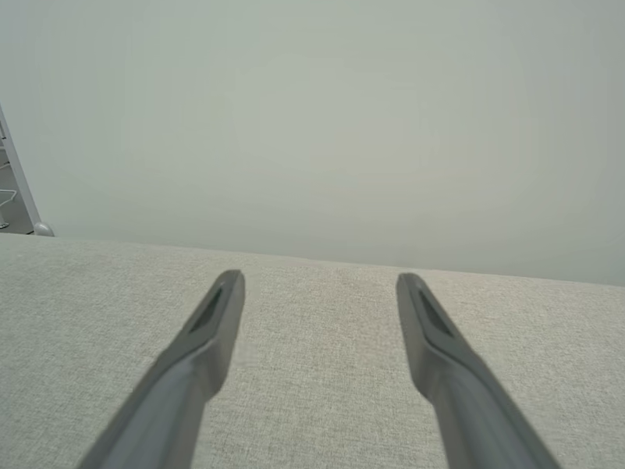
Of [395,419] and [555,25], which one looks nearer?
[395,419]

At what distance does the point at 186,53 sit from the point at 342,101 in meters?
0.23

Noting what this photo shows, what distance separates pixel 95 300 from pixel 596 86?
1.895 feet

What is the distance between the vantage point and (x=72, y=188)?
691mm

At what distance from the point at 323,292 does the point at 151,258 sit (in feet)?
0.63

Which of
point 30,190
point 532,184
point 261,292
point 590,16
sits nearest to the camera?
point 261,292

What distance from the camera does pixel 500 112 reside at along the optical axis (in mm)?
478

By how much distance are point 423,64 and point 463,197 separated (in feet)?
0.59

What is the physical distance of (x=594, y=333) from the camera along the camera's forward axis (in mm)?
320

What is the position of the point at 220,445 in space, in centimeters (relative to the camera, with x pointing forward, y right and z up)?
(21.3, -5.2, -12.1)

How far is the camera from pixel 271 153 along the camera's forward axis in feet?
1.86

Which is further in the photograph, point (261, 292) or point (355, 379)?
point (261, 292)

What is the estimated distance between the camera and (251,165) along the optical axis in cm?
58.4

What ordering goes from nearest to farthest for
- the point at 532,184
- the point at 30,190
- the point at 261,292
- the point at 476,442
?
the point at 476,442
the point at 261,292
the point at 532,184
the point at 30,190

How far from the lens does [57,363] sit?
0.26m

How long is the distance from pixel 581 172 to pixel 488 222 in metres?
0.12

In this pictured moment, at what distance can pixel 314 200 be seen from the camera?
0.59m

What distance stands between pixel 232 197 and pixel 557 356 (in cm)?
48.0

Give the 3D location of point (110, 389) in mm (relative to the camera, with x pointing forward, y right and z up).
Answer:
(245, -133, -102)

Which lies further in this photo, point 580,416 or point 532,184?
point 532,184

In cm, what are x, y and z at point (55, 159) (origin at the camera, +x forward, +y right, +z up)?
(67.0, -45.6, 13.3)

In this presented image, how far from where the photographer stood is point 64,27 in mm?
553

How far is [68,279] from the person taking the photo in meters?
0.36
